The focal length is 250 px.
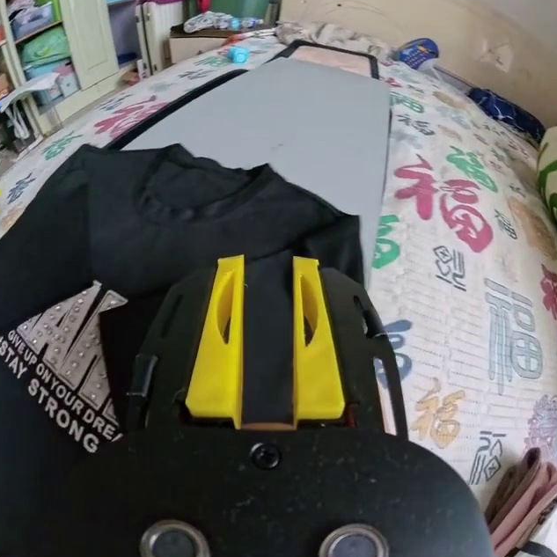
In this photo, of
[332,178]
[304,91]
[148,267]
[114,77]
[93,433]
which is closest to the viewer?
[93,433]

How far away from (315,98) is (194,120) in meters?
0.285

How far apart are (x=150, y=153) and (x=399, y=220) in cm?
37.0

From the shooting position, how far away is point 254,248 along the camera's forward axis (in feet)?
0.826

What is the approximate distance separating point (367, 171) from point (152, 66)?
6.276 ft

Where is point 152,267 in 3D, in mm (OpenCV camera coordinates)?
(-127, -10, 233)

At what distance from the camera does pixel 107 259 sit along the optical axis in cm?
23.3

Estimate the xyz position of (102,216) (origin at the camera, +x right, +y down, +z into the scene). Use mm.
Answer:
(-219, -76, 259)

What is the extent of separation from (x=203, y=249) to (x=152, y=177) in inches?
5.80

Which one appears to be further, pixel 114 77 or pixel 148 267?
pixel 114 77

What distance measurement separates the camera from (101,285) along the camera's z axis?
0.207m

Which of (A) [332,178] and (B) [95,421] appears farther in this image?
(A) [332,178]

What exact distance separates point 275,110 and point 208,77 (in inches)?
12.29

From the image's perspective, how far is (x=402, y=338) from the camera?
0.228 m

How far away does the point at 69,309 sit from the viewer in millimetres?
193

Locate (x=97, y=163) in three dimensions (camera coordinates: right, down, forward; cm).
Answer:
(-28.9, -18.1, 31.0)

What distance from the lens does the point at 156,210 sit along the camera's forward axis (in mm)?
265

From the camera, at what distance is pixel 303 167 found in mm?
339

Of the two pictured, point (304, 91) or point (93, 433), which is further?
point (304, 91)

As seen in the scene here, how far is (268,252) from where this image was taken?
0.249 metres

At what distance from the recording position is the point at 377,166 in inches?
14.12

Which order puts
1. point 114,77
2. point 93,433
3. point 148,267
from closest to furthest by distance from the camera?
point 93,433 < point 148,267 < point 114,77

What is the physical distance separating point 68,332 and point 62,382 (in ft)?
0.157
